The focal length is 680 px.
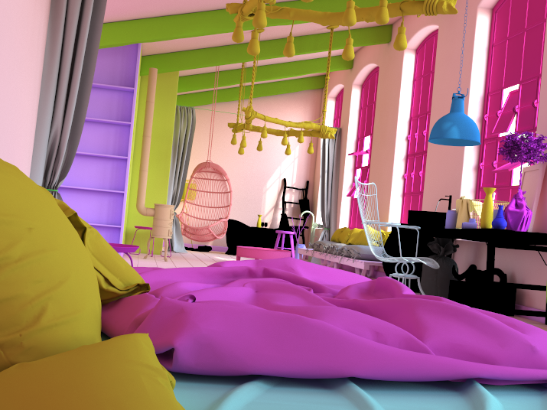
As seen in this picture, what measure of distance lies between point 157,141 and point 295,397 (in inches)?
394

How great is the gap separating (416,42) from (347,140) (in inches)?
119

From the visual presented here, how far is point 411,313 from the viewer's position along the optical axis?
2156 millimetres

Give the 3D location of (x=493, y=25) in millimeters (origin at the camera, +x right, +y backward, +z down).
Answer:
(2642, -8271, -2151)

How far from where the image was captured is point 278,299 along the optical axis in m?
2.36

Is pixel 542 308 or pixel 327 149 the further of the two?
pixel 327 149

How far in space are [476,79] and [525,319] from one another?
3.17 m

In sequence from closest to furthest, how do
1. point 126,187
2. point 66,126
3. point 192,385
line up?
point 192,385 < point 66,126 < point 126,187

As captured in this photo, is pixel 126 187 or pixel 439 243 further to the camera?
pixel 126 187

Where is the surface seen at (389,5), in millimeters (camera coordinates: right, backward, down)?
(871, -5182, -1503)

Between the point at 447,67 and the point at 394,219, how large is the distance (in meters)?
2.58

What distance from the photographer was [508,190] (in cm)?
759

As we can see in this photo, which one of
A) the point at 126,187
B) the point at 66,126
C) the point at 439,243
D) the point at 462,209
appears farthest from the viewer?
the point at 126,187

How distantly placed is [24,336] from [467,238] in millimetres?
5524

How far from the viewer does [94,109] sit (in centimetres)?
931

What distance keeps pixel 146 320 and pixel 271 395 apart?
1.26 ft

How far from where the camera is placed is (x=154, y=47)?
10.0 meters

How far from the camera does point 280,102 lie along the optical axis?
15150 millimetres

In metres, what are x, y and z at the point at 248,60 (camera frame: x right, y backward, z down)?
(-0.40, -10.80, -2.29)

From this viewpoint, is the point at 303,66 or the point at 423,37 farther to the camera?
the point at 303,66

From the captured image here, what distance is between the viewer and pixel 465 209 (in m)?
7.09

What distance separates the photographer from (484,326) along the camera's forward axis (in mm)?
2104

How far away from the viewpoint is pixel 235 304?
1.91 meters
